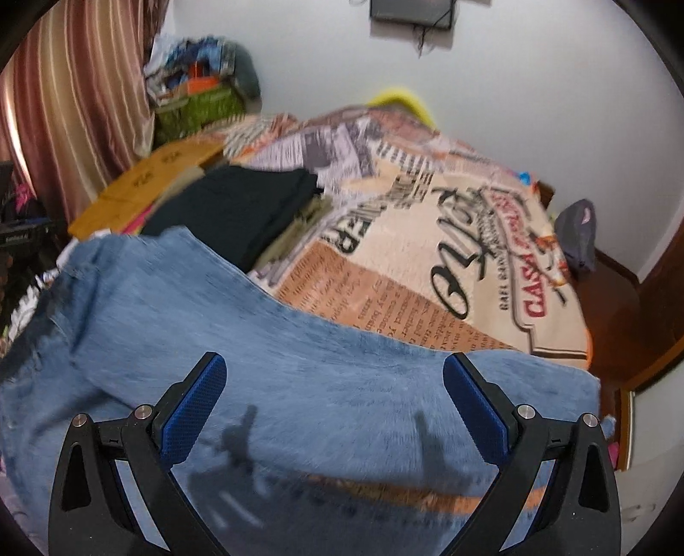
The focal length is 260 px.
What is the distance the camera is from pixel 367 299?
258 mm

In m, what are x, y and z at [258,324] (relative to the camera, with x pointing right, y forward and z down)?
(-0.064, 0.216, 0.035)

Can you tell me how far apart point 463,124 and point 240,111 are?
4.475 feet

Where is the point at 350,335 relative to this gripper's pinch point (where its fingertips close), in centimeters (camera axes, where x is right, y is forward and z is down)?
(1.3, 10.0, 0.9)

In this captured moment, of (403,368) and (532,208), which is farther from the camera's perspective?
(532,208)

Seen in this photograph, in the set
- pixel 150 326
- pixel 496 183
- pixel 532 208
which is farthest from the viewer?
pixel 496 183

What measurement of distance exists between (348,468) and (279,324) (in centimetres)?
13.5

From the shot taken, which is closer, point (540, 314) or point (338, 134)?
point (540, 314)

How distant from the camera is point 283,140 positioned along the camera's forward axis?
22.93 inches

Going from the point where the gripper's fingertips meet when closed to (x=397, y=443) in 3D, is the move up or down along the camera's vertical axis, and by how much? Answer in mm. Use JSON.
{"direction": "down", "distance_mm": 61}

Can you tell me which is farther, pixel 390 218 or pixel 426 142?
pixel 426 142

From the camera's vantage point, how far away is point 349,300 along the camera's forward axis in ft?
0.841

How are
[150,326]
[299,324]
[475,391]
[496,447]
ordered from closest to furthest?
[496,447], [475,391], [150,326], [299,324]

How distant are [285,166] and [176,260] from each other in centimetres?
37.0

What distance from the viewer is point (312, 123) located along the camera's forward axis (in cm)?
61.8

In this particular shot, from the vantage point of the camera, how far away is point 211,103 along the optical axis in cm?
114.6

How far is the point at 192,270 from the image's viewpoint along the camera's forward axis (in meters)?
0.210

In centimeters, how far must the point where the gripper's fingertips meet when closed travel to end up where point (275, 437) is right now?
6.4

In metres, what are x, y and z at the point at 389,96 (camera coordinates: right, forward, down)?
(0.292, 1.108, -0.984)

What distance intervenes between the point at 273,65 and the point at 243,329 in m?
1.659

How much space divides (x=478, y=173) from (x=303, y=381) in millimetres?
509

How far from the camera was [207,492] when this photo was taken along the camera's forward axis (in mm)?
107

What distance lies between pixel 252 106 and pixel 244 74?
265mm

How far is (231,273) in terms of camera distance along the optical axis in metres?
0.227

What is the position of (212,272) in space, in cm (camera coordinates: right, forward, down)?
(-10.9, 21.9, -1.1)

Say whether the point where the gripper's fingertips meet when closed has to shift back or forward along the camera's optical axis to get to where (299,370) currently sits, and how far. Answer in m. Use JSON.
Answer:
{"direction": "forward", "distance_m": 0.059}

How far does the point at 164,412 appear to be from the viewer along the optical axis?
0.067 metres
